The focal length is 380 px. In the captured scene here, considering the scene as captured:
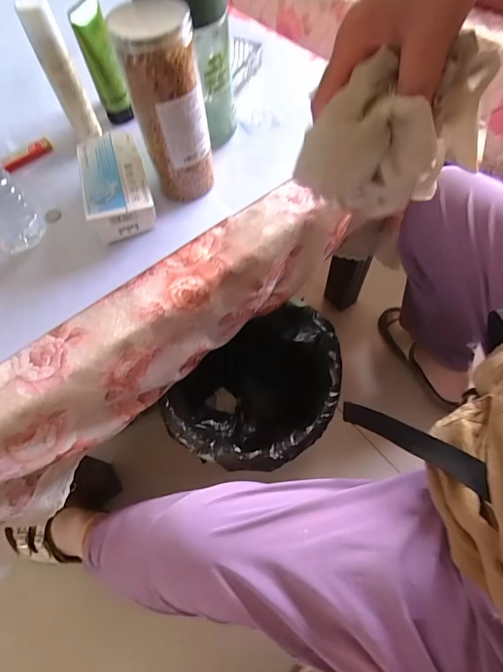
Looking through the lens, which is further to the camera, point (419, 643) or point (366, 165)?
point (419, 643)

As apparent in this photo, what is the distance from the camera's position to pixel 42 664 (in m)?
0.744

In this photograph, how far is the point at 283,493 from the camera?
39.5 centimetres

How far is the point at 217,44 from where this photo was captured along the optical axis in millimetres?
402

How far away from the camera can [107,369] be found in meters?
0.393

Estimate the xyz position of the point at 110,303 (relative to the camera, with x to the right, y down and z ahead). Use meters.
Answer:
(-0.151, -0.035, 0.406)

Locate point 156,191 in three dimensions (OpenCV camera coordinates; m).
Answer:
(-0.114, -0.174, 0.450)

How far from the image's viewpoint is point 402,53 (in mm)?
221

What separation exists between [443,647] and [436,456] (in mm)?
136

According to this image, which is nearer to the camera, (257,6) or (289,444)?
(289,444)

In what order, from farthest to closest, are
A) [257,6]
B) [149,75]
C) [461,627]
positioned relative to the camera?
1. [257,6]
2. [149,75]
3. [461,627]

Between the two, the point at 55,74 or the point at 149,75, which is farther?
the point at 55,74

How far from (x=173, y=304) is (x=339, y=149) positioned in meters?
0.240

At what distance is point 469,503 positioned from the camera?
306 millimetres

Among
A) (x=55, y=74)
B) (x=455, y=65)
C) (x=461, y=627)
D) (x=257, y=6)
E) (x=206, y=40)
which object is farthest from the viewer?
(x=257, y=6)

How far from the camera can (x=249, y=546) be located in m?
0.342

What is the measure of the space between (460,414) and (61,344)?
0.397 m

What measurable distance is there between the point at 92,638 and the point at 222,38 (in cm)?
105.2

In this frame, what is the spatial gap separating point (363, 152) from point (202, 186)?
0.271 metres

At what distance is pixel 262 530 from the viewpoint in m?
0.353

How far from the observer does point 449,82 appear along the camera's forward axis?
22.2cm

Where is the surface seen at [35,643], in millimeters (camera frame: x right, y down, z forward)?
(-416, 590, 765)

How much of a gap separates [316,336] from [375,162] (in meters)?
0.370
